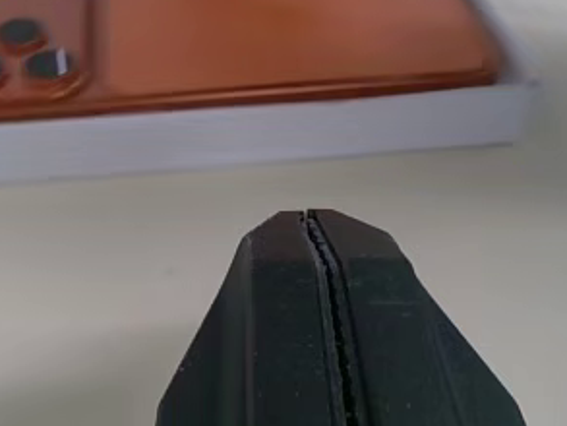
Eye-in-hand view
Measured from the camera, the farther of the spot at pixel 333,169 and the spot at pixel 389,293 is the spot at pixel 333,169.
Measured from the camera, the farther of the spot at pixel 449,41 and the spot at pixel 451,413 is the spot at pixel 449,41.
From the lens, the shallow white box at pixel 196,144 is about 207 millimetres away.
